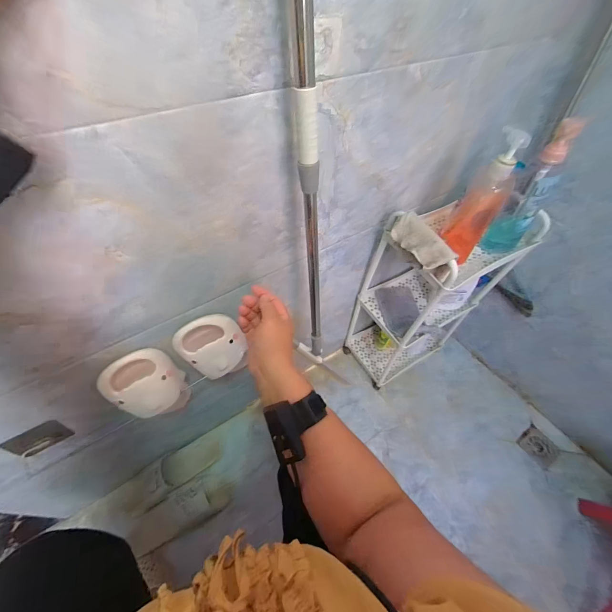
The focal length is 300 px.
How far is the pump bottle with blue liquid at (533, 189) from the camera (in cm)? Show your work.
Edges: (582, 119), (491, 253)
Real size ≈ 32.3 cm
Apparent size = √((582 − 491)² + (253 − 119)²) = 162 px
Distance from the camera = focal length × real size ÷ apparent size = 300 × 32.3 ÷ 162 = 59.8 cm
